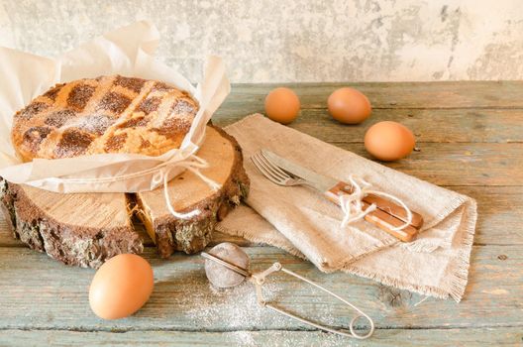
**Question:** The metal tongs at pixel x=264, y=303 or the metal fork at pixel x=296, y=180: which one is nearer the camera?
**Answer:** the metal tongs

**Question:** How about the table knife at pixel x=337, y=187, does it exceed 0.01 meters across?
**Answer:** yes

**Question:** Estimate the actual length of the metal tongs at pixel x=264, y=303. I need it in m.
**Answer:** about 0.175 meters

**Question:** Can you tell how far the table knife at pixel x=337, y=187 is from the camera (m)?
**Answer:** about 0.840 meters

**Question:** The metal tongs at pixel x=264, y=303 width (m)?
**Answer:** about 0.037 meters

